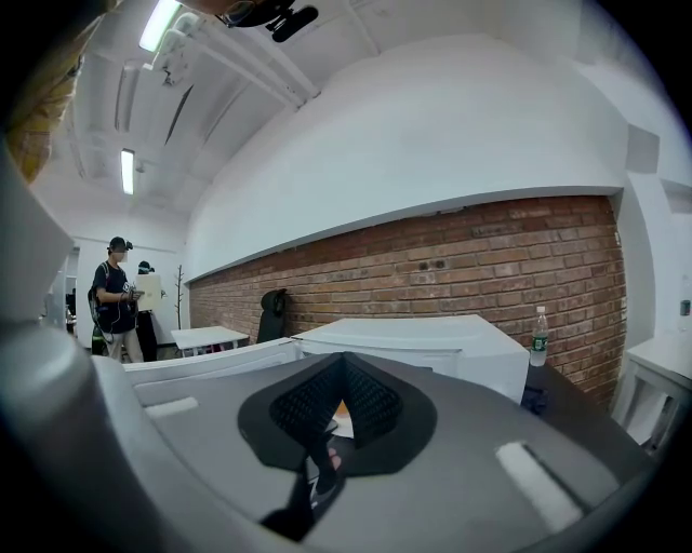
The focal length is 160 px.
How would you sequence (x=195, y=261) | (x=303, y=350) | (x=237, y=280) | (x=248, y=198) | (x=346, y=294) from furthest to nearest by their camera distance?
(x=195, y=261)
(x=237, y=280)
(x=248, y=198)
(x=346, y=294)
(x=303, y=350)

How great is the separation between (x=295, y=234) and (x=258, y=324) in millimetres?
888

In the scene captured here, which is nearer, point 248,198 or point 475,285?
point 475,285

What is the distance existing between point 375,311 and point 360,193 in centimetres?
57.6

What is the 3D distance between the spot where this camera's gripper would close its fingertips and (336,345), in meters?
0.223

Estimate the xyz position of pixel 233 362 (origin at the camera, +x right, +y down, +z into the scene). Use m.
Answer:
(-0.199, 0.160, 0.235)

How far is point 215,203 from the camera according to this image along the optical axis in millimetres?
1882

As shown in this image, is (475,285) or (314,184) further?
(314,184)

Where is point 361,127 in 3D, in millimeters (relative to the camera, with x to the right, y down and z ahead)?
(97, -829, 746)

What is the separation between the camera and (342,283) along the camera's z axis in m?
0.897

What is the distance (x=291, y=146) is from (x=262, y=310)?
1358mm

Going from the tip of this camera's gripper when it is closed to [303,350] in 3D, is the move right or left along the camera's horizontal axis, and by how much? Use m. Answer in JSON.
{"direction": "left", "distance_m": 0.090}

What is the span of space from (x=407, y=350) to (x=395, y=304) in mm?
511

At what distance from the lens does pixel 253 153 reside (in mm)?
1416

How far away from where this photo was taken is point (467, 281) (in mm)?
590

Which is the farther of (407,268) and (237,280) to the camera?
(237,280)

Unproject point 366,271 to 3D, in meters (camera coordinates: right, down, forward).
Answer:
(0.109, -0.006, 0.832)

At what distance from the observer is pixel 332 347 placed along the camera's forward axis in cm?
31.3

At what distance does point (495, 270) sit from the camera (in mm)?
531

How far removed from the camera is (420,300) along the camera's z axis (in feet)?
2.251

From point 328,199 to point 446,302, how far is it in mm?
763

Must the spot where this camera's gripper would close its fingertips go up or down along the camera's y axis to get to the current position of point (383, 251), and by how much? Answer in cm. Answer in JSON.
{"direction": "up", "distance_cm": 16.1}

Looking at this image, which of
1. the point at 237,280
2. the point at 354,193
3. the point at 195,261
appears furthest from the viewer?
the point at 195,261

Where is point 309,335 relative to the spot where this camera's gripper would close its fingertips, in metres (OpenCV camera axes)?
(-0.079, 0.101, 0.275)

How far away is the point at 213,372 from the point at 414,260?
0.776m

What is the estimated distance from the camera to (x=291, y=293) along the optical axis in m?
1.097

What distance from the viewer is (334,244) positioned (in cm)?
94.2
